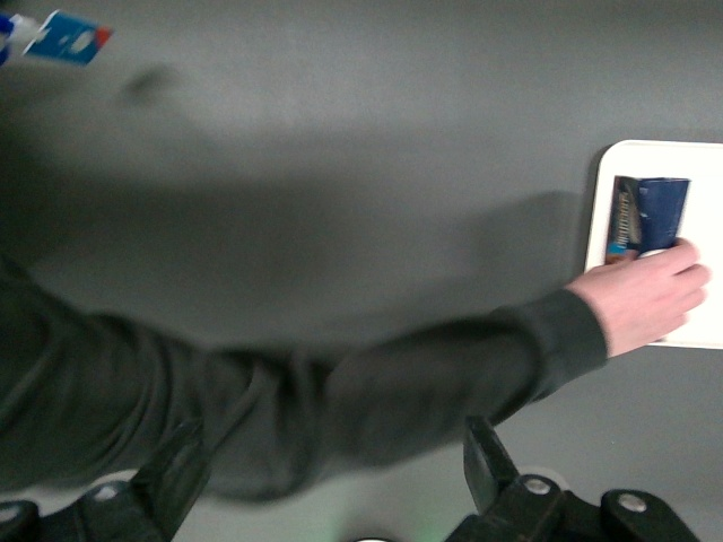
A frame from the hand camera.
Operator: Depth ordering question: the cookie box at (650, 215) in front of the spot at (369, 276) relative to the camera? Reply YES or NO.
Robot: YES
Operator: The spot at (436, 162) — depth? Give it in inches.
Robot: It's about 18.8 inches away.
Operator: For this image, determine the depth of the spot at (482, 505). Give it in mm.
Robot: 118 millimetres from the camera.
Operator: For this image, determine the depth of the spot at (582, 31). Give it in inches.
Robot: The spot at (582, 31) sits about 17.2 inches away.
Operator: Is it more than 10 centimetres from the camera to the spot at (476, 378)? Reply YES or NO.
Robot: YES
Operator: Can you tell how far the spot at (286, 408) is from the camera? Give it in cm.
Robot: 31.0 centimetres or so.
